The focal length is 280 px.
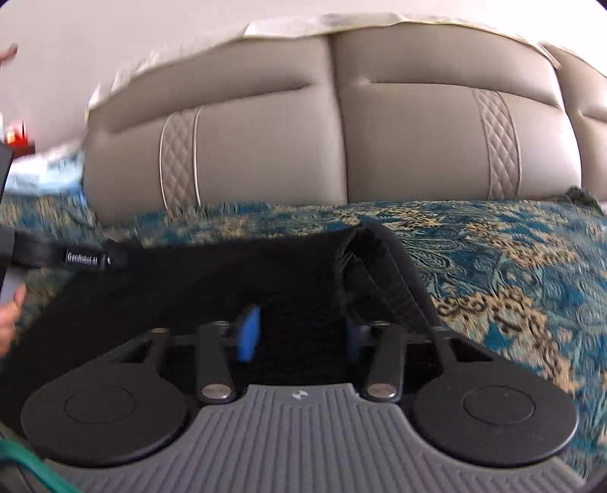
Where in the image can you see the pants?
(197, 281)

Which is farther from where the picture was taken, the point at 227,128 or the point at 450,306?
the point at 227,128

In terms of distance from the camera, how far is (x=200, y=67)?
54.3 cm

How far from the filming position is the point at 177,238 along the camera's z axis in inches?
14.42

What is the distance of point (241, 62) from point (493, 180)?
603 mm

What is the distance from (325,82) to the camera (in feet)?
1.805

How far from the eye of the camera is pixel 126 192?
575 millimetres

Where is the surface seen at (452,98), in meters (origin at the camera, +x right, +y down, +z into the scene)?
(0.321, -0.301, 0.479)

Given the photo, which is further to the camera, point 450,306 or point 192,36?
point 192,36

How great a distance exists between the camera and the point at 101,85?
58.9cm

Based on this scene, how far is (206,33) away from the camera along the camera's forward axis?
574mm

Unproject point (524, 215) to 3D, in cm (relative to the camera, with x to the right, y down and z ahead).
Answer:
(32.3, -3.6, 31.3)

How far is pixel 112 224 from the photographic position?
58.4cm

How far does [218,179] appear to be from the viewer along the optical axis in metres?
0.542

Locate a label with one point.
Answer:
[82,258]

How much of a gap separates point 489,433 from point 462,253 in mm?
238

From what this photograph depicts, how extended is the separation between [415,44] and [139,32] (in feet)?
2.868

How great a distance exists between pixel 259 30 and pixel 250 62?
3.69 inches
